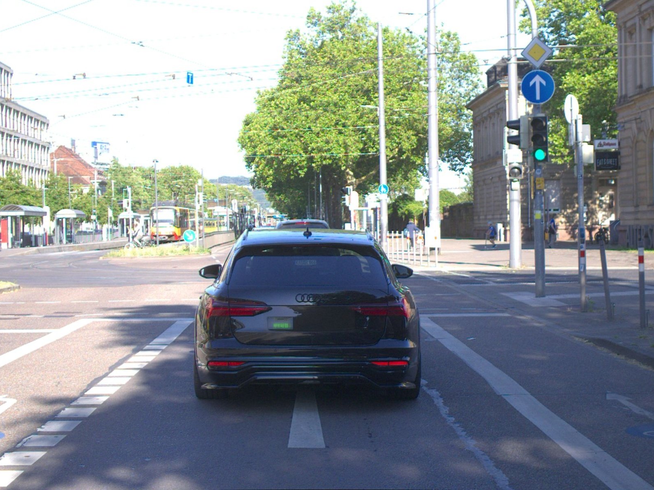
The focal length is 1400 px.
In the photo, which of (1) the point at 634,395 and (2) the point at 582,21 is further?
(2) the point at 582,21

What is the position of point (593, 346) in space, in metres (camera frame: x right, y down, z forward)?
(3.16, 1.20, 16.60)

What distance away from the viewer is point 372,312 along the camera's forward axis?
10488 mm

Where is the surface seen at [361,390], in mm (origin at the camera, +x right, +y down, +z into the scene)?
(263, 1085, 10514)

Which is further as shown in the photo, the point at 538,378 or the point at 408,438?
the point at 538,378

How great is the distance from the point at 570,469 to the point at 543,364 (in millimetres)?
5851

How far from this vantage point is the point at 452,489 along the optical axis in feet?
26.6

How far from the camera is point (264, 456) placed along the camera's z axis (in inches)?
358

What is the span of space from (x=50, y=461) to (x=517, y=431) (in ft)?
11.2

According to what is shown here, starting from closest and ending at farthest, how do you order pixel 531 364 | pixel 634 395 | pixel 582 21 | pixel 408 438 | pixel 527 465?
pixel 527 465 → pixel 408 438 → pixel 634 395 → pixel 531 364 → pixel 582 21

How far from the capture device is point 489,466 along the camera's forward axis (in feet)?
28.9

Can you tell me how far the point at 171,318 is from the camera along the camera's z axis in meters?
21.5

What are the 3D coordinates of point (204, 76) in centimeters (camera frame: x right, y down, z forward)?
(-334, -459, 3829)

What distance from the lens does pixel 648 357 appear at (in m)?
14.4

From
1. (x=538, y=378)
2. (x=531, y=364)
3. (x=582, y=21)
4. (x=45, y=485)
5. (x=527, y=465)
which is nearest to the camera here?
(x=45, y=485)

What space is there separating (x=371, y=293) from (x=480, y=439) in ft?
4.54

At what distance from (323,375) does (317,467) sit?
172cm

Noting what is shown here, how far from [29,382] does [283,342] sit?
364 cm

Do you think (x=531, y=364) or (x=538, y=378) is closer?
(x=538, y=378)

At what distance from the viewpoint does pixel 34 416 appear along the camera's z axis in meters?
10.9

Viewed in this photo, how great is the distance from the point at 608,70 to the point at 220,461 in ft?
240

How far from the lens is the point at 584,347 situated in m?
16.5

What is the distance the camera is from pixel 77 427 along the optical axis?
10316mm
